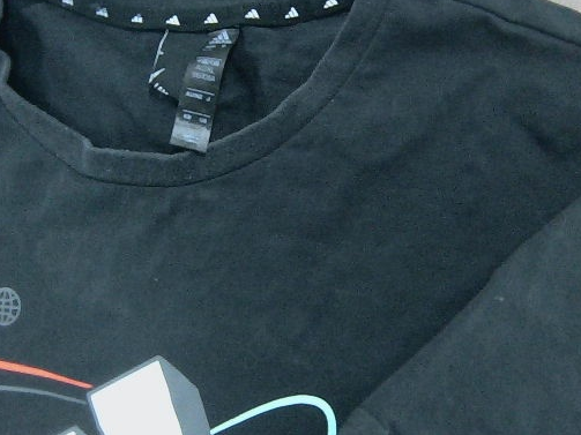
<question>Checking: how far is the point at <328, 248> from my camera right now? A rough figure will do. Tell me briefly.</question>
<answer>The depth is 9 in.</answer>
<question>What's the distance to the point at <215, 230> from the camera position? A rough figure will do. Tell me briefly.</question>
<answer>Close to 9 in.</answer>
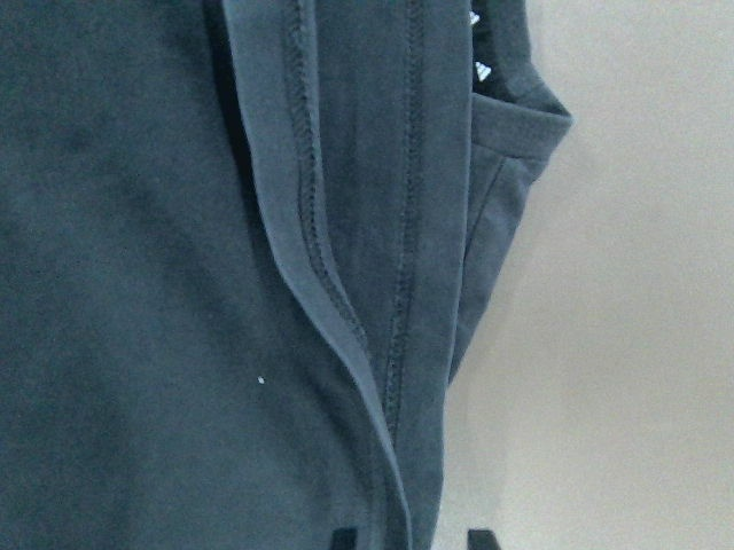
<question>Checking: how far is the point at <28, 104> from my camera right now? A rough figure will do. Tell me briefly.</question>
<answer>The depth is 6 in.</answer>
<question>What's the distance to the point at <584, 164> from the camera position? A rough figure will do. Tell me briefly.</question>
<answer>Close to 8 in.</answer>
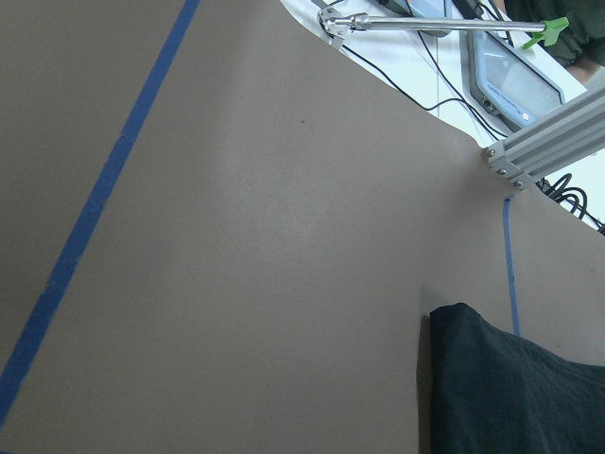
<question>Checking: how far is the point at <201, 357> from my camera right now? A rough figure will do. Tell me briefly.</question>
<answer>The depth is 10 in.</answer>
<question>What's the distance to the point at <362, 72> from the camera position? A rough figure will do. Tell me briefly.</question>
<answer>Close to 18 in.</answer>
